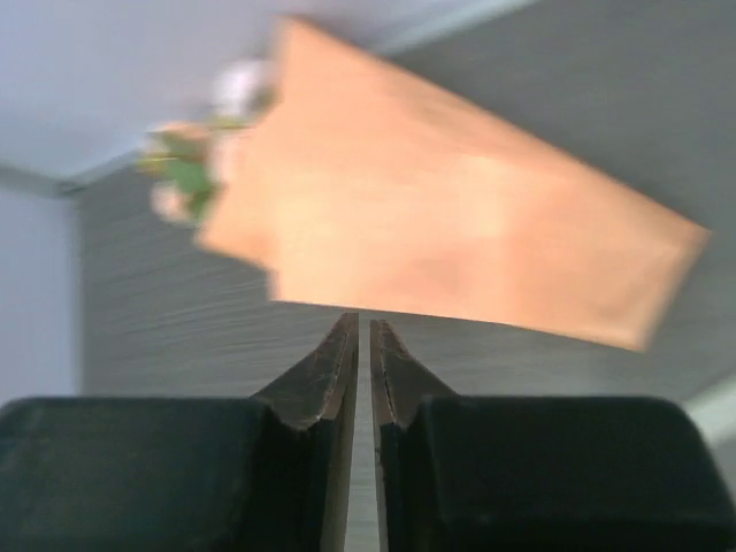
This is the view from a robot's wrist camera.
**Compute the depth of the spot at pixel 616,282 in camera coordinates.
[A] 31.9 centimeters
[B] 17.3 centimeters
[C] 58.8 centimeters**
[A]

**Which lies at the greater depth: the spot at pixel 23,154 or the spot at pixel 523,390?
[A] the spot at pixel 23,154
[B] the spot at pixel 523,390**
[A]

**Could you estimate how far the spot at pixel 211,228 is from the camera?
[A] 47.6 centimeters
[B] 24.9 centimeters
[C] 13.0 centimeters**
[A]

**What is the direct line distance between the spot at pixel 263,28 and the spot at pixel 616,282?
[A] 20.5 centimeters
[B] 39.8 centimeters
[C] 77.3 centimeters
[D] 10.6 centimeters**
[B]

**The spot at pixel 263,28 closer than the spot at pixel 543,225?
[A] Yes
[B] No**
[B]

